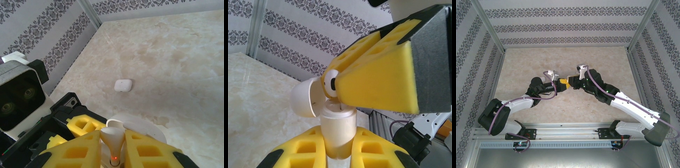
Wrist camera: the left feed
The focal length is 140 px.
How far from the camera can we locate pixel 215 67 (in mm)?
359

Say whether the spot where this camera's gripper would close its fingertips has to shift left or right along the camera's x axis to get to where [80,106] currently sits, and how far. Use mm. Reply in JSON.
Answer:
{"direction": "left", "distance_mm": 34}

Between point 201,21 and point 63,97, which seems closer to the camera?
point 63,97

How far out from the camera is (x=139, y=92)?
1.400ft

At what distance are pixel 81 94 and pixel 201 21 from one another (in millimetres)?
503

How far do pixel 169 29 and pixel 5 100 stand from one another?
55.5cm

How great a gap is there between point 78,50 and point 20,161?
740 mm

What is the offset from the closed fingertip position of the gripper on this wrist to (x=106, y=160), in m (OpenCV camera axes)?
(-0.004, 0.016, 0.001)

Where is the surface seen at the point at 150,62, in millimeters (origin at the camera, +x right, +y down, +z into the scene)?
(132, -79, 471)

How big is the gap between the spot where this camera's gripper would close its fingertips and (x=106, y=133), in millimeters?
14

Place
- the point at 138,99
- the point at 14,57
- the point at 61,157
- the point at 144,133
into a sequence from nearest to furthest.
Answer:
1. the point at 61,157
2. the point at 144,133
3. the point at 14,57
4. the point at 138,99

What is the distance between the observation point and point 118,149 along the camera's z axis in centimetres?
8.5

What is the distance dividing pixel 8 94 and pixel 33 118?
50 millimetres

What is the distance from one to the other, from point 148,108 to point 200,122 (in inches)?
5.00

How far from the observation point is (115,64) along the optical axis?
54.9 centimetres

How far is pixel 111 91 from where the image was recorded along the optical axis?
486mm

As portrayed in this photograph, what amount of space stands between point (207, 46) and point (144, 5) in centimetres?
33.4

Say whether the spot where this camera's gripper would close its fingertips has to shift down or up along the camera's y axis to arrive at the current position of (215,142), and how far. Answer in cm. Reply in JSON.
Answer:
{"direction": "down", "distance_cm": 8.1}

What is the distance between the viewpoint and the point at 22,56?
0.433 ft

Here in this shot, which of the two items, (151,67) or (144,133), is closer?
(144,133)

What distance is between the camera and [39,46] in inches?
24.99

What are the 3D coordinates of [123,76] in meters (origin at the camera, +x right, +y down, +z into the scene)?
(0.039, -0.031, 0.497)

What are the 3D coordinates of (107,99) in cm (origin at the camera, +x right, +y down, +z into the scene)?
(-1.7, 4.8, 47.4)

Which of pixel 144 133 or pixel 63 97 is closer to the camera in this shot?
pixel 144 133

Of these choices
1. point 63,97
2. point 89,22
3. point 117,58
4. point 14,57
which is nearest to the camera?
point 14,57

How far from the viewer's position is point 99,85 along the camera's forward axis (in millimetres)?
530

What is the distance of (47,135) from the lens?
12.2cm
